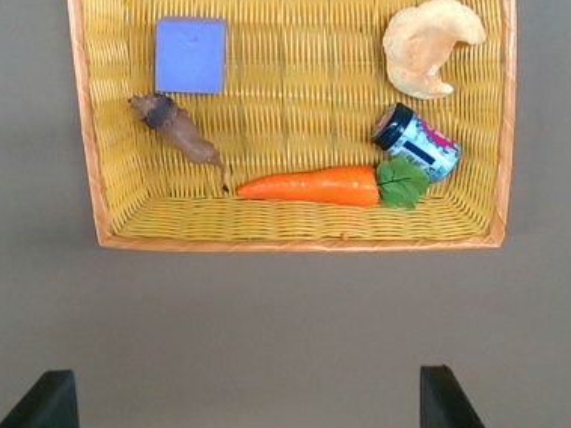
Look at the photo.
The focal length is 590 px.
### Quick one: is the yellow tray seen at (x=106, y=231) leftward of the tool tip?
yes

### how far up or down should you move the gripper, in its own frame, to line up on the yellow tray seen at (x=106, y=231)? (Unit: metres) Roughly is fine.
Down 0.05 metres.

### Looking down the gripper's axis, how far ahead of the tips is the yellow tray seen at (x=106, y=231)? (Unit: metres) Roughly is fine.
Approx. 0.38 metres.

